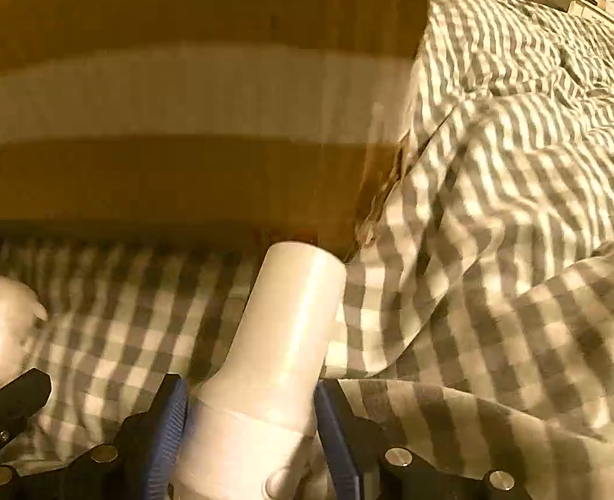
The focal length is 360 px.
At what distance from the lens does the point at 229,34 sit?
0.078m

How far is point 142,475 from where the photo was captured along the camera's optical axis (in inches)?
2.31

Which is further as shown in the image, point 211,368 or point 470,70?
point 470,70

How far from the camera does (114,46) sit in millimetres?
78

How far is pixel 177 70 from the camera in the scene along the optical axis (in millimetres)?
86

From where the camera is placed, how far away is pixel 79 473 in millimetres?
53

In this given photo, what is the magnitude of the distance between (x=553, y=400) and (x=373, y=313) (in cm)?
8.5

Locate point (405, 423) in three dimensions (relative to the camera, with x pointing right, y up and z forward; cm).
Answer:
(3.4, -5.4, 10.5)

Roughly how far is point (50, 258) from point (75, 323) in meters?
0.050

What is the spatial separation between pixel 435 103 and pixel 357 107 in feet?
0.639

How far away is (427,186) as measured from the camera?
7.69 inches

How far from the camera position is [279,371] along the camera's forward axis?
99mm

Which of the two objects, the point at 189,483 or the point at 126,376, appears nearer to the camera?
the point at 189,483

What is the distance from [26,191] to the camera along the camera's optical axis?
126mm

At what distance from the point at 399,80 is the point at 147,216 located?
111 millimetres

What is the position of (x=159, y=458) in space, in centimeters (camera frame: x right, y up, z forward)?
(-3.2, -4.7, 6.8)

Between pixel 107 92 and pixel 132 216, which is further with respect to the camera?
pixel 132 216

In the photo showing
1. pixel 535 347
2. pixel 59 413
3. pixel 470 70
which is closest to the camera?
pixel 535 347

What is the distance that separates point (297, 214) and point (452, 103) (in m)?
0.194

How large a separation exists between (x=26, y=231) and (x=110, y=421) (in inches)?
4.76

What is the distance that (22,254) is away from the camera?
18.0cm

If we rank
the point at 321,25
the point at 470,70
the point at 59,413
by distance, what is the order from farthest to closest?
1. the point at 470,70
2. the point at 59,413
3. the point at 321,25

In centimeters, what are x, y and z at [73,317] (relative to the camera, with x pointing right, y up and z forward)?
(-12.2, -3.3, 16.0)
